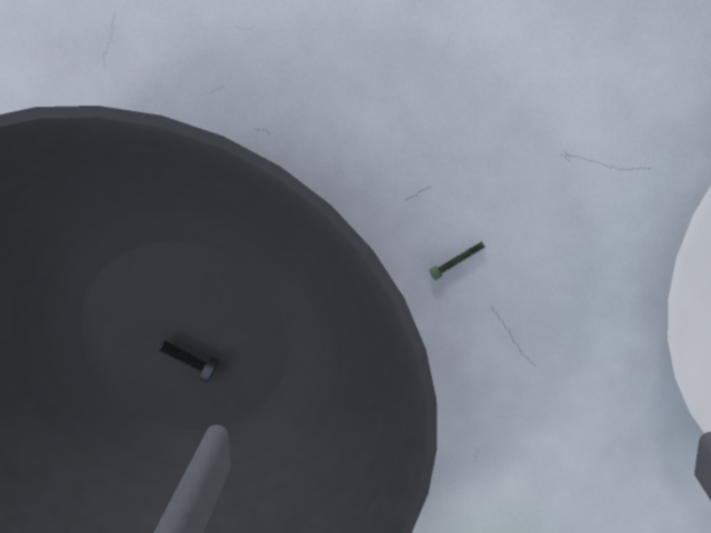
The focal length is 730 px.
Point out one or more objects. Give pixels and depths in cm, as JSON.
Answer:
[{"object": "bolt", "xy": [454, 261], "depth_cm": 25.5}, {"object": "bowl", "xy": [131, 271], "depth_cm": 26.8}]

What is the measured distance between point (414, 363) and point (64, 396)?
0.485 feet

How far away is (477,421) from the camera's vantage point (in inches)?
11.00

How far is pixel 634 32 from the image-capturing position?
22.7 centimetres

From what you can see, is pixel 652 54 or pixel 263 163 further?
pixel 652 54

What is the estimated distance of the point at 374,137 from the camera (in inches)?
9.70

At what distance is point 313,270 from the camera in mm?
250

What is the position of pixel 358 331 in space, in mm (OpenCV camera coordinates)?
(1, 22, 248)

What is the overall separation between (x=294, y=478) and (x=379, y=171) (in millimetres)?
118

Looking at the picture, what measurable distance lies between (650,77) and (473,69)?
5.7cm

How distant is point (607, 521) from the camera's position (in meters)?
0.289

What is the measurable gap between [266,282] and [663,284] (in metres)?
0.141

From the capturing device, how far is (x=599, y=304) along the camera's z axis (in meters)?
0.259

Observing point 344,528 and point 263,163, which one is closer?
point 263,163

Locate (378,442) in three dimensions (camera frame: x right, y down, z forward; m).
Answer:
(0.008, 0.060, 0.249)

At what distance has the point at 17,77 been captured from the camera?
0.252 metres

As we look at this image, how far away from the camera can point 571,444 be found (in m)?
0.279
